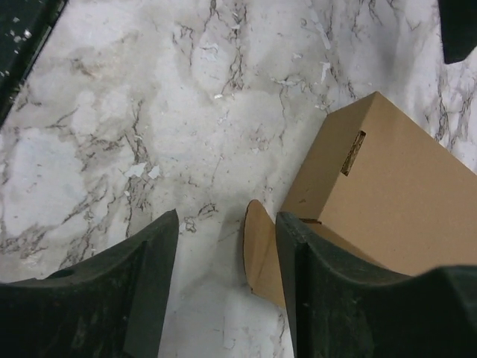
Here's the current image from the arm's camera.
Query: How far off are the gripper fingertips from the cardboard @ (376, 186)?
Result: Straight-line range from the fingertips to the cardboard @ (376, 186): 89 mm.
